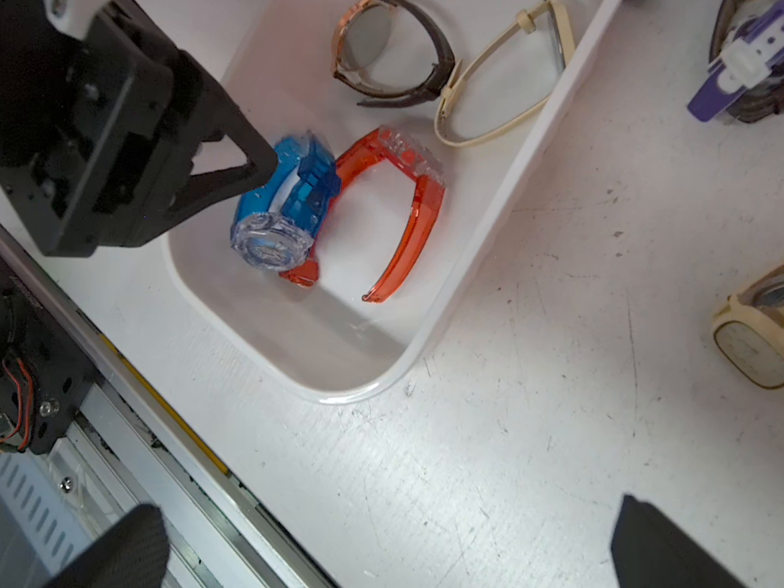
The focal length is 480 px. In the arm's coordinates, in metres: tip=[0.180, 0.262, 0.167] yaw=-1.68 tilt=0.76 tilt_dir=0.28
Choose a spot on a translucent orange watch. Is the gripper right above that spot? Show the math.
Translucent orange watch: at (388, 145)
Going straight down, the gripper lands at: (511, 435)
Offset right in the picture ~ -0.054 m
Offset up in the picture ~ 0.139 m
Picture right, in the arm's axes = (cos(yaw), sin(yaw)) = (cos(-1.68), sin(-1.68)) = (-0.109, -0.994)
Picture up, in the arm's axes = (-sin(yaw), cos(yaw)) = (0.994, -0.109)
Move = offset right * picture right + offset up * picture up = -0.054 * (-0.109, -0.994) + 0.139 * (0.994, -0.109) = (0.144, 0.039) m
Target = tip + move = (0.180, 0.262) + (0.144, 0.039) = (0.324, 0.301) m
Distance to move = sqrt(0.144**2 + 0.039**2) = 0.149 m
Lined up (within 0.02 m)? 0.149 >= 0.02, so no
